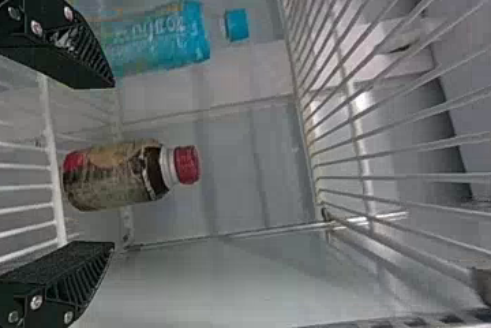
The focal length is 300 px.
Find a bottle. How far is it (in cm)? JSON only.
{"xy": [120, 174], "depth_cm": 27.3}
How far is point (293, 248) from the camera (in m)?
0.301
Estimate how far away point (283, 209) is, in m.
0.441
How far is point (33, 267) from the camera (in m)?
0.124
